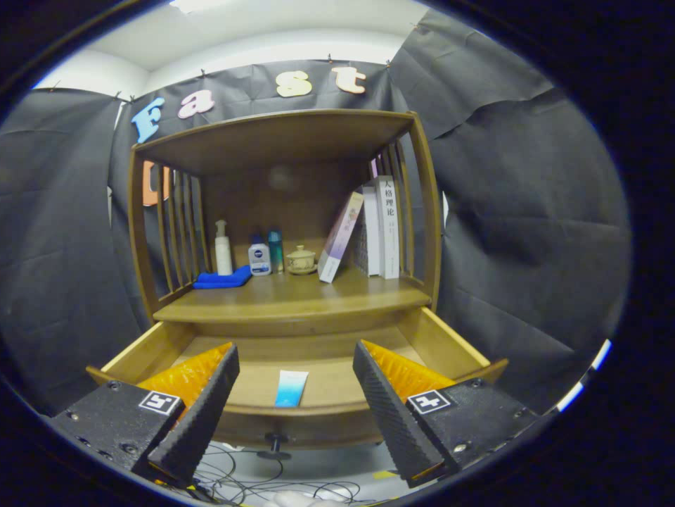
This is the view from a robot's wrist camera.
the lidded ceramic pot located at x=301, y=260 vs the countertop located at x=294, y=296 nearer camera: countertop
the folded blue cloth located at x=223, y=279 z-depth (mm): 524
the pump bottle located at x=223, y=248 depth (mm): 600
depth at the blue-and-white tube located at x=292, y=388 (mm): 296
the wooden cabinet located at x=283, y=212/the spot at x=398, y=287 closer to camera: spot at x=398, y=287
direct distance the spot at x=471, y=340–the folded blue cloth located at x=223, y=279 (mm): 984
